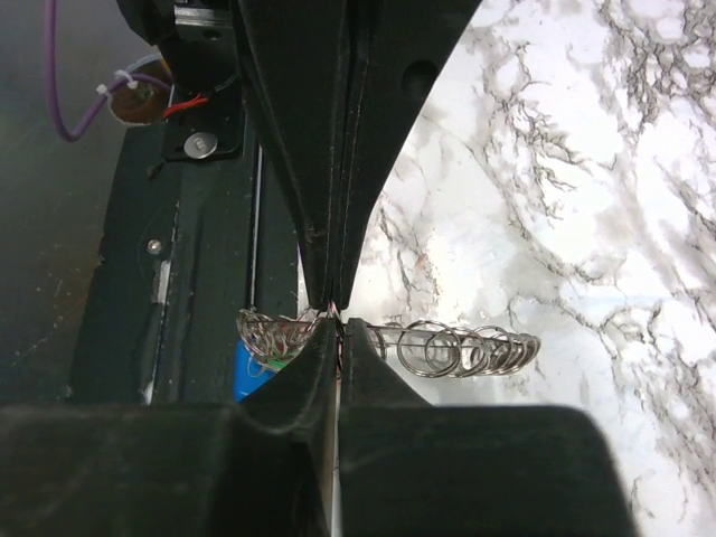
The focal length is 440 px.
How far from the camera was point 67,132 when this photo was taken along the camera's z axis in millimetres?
410

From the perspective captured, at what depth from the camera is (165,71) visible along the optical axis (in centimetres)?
44.3

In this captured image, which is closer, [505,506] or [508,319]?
[505,506]

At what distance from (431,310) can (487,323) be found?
0.039 m

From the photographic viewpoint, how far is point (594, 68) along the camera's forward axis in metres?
0.393

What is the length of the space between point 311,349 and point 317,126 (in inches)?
2.13

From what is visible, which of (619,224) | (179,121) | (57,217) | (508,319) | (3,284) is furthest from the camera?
(179,121)

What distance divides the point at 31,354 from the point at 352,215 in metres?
0.318

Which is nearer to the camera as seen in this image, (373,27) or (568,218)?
(373,27)

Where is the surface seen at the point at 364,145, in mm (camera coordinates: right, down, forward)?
(1, -29, 104)

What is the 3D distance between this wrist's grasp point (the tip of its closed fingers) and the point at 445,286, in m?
0.176

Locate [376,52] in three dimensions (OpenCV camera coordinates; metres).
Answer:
(0.003, -0.044, 0.087)

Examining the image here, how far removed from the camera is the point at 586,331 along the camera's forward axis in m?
0.289

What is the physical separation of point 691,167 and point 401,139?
13.56 inches

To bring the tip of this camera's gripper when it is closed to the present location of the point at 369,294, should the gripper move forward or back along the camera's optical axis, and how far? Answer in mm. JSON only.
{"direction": "forward", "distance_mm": 166}

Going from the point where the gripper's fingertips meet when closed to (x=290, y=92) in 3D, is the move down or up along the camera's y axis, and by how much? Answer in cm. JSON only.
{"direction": "up", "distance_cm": 5.7}

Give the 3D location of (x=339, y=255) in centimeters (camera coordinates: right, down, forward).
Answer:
(-0.6, -0.4, 12.6)

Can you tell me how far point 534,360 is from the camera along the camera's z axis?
284 mm

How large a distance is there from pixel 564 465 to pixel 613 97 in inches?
17.05

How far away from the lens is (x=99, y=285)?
1.099ft

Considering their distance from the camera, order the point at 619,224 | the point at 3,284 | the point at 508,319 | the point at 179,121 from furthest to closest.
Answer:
the point at 179,121, the point at 3,284, the point at 619,224, the point at 508,319

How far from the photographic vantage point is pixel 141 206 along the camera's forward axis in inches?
14.37

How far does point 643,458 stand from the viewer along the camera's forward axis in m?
0.254

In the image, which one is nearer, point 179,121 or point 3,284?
point 3,284

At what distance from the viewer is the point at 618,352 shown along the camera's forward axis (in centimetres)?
28.1

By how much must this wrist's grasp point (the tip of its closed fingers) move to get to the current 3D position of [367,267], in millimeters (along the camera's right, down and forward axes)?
(11, -22, 176)

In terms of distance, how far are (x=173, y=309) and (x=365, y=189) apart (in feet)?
0.842
